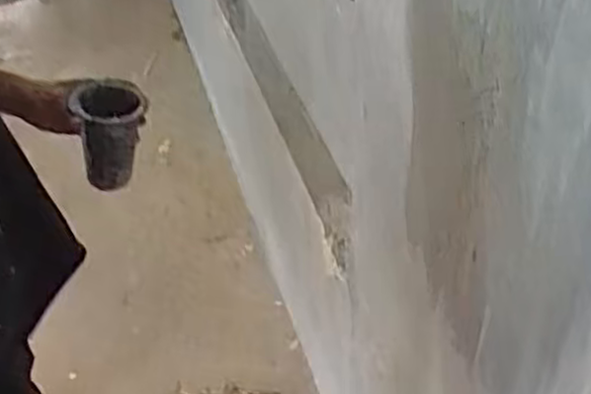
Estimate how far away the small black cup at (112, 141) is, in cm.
101.3
